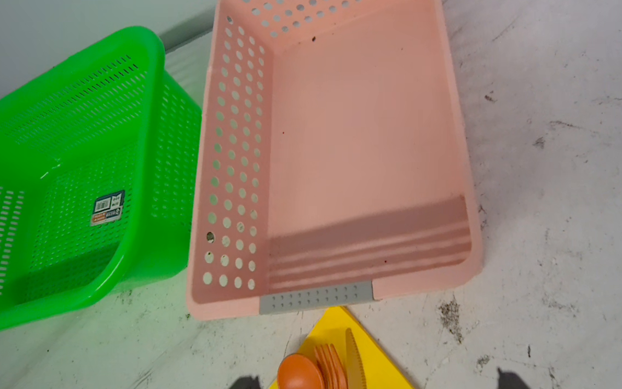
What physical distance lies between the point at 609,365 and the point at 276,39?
1.317 ft

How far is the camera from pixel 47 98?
0.483 meters

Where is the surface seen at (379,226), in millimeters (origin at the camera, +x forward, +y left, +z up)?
(305, -59, -25)

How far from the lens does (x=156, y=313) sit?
41.3cm

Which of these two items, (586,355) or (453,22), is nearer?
(586,355)

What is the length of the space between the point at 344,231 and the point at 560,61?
22.1 centimetres

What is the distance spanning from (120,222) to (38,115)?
0.164m

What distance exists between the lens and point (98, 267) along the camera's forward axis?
478 mm

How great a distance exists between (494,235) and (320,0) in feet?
0.894

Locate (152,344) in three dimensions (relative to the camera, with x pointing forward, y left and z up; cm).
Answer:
(40.3, 15.2, -14.0)

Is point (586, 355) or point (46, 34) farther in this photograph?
point (46, 34)

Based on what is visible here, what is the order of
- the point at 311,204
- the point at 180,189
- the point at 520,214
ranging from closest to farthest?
the point at 520,214
the point at 311,204
the point at 180,189

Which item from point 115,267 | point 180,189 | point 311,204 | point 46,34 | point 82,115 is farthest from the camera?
point 46,34

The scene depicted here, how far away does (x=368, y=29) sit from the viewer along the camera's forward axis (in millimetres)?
372

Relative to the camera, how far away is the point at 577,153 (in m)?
0.240

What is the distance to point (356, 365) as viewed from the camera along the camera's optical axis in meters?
0.281

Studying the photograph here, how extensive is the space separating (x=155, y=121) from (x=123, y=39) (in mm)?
122

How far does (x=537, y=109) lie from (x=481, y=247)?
0.147m

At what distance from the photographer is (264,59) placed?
416 millimetres

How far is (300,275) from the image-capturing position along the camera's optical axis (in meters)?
0.332

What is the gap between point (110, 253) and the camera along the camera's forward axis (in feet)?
1.553

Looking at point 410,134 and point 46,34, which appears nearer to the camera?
point 410,134

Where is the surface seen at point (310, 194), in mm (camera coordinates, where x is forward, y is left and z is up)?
(351, -3, 0)
